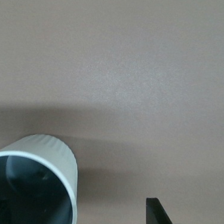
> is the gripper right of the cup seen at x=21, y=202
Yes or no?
Yes
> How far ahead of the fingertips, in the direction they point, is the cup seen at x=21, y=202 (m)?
Approx. 0.055 m
